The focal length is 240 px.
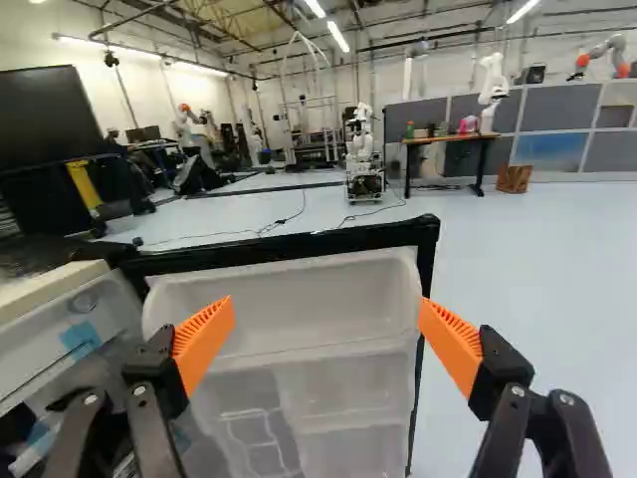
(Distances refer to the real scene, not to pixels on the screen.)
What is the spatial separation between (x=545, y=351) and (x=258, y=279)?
1.32m

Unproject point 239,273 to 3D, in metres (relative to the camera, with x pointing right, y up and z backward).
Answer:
(-0.126, -0.030, -0.332)

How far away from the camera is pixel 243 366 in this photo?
1.150 ft

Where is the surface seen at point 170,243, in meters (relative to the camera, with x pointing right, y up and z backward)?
(-1.779, 0.095, -2.637)

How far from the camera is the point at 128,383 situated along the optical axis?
0.10 meters

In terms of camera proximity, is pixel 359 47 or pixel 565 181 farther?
pixel 359 47

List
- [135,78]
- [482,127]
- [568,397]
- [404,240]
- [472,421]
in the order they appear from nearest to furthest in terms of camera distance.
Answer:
[568,397]
[404,240]
[472,421]
[482,127]
[135,78]

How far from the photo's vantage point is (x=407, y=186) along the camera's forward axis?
11.146ft

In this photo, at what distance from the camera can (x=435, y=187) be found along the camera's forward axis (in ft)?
11.92

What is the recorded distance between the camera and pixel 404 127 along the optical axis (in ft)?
10.70

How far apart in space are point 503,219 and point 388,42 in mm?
6813

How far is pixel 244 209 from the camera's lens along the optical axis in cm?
358.0

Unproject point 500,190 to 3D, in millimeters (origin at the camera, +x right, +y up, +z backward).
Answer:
(2323, 836, -3195)

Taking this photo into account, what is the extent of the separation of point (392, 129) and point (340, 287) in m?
3.50

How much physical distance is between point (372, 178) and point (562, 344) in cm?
249.7

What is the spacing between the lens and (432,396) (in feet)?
2.94

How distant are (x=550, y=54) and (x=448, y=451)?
864.7 centimetres

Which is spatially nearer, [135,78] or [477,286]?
[477,286]

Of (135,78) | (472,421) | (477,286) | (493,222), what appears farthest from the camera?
(135,78)

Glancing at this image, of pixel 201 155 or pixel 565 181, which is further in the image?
pixel 201 155

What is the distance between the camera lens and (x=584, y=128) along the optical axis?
109.41 inches

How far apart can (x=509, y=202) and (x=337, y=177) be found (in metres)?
3.21

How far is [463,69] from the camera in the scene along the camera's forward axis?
6.13 metres
